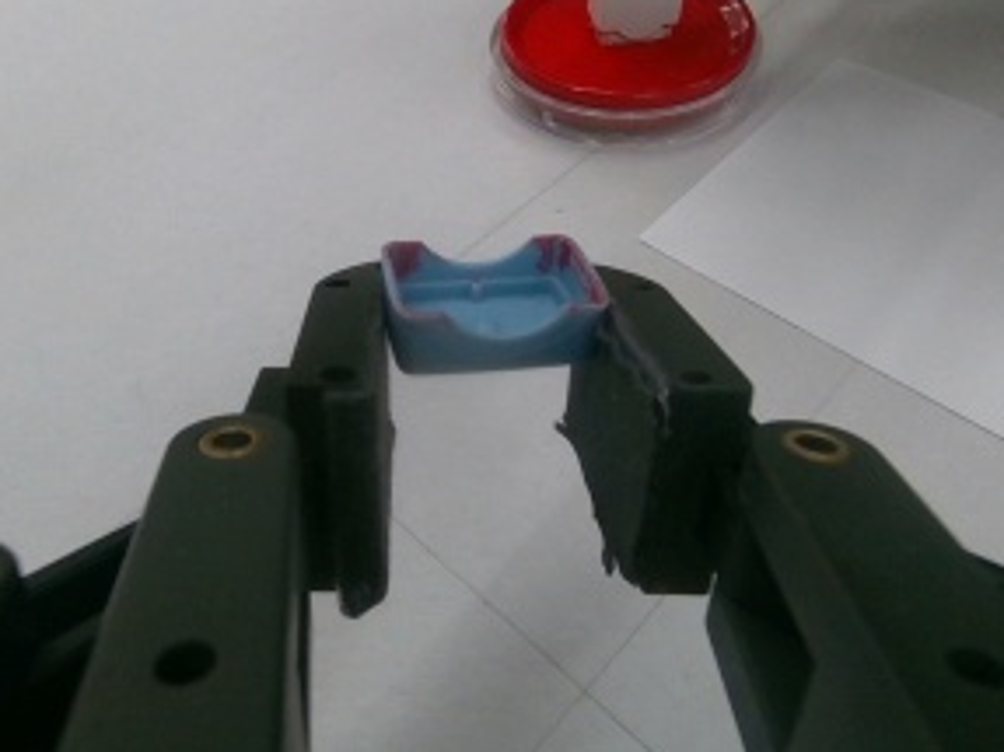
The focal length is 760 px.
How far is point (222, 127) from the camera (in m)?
0.240
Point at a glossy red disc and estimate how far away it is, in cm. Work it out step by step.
Position in the image: (655, 75)
Edge pixels: (502, 47), (753, 47)
Span in pixels = 753 - 502 = 251 px
Physical span: about 7.3 cm
Depth = focal length * physical span / span in pixels = 760 * 7.3 / 251 = 22.1 cm
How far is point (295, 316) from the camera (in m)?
0.192
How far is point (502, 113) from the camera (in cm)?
23.3
